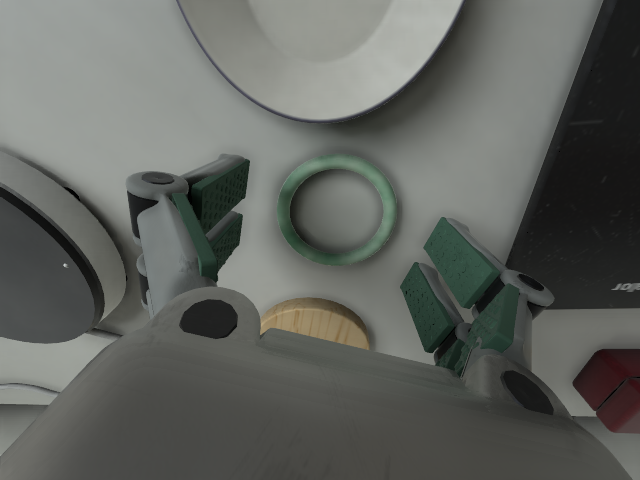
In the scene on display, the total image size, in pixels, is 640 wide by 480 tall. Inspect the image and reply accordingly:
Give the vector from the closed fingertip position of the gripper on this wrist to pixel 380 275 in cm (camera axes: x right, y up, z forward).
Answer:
(3.7, -2.8, 4.9)

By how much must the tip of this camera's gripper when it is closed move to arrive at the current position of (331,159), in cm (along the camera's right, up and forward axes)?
(-0.1, 4.1, 0.0)

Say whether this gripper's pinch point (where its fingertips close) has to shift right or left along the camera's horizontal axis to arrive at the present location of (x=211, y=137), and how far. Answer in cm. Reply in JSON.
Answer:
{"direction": "left", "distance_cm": 6.9}

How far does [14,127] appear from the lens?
0.14m

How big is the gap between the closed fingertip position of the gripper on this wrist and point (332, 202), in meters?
0.03

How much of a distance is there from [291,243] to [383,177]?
0.07 meters

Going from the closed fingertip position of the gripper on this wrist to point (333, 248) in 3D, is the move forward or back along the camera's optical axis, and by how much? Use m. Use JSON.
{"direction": "forward", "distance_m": 0.039}

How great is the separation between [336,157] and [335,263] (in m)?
0.07

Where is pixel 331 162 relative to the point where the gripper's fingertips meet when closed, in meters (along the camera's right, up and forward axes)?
(-0.001, 0.039, 0.000)

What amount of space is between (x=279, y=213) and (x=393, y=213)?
68 mm

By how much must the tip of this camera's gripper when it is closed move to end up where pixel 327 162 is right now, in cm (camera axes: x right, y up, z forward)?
(-0.4, 3.9, 0.0)

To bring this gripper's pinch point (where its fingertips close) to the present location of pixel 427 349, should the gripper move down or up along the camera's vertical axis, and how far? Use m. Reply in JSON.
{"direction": "down", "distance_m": 0.052}

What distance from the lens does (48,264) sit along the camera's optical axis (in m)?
0.15

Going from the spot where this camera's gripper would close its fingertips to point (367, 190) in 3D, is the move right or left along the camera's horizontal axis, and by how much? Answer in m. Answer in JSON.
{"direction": "right", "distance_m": 0.021}

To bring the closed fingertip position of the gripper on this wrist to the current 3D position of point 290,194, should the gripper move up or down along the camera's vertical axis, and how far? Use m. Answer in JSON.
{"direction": "up", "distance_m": 0.024}

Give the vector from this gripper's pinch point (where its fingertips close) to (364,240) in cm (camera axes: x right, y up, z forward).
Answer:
(2.3, -0.3, 3.4)

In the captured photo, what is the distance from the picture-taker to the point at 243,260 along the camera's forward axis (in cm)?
17.8

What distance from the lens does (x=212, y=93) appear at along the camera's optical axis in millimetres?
125

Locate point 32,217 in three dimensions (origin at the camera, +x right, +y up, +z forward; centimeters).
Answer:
(-15.8, 1.2, 13.2)

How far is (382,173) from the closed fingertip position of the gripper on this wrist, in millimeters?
44
